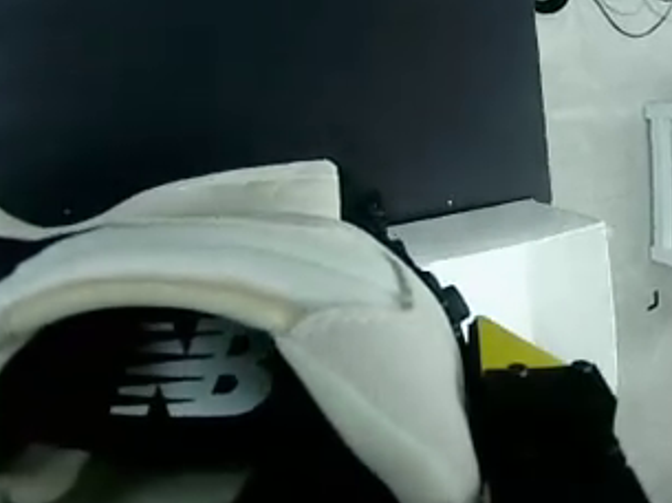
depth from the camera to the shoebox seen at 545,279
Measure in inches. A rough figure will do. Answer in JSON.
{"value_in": 13}

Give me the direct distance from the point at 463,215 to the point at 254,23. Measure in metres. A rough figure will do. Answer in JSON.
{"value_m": 0.28}

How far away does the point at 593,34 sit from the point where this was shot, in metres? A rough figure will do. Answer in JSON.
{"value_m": 1.16}

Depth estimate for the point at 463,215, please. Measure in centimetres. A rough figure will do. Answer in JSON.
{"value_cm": 45}

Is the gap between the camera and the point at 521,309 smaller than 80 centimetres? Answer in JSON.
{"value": true}

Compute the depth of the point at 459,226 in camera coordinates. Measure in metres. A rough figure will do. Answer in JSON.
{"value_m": 0.41}

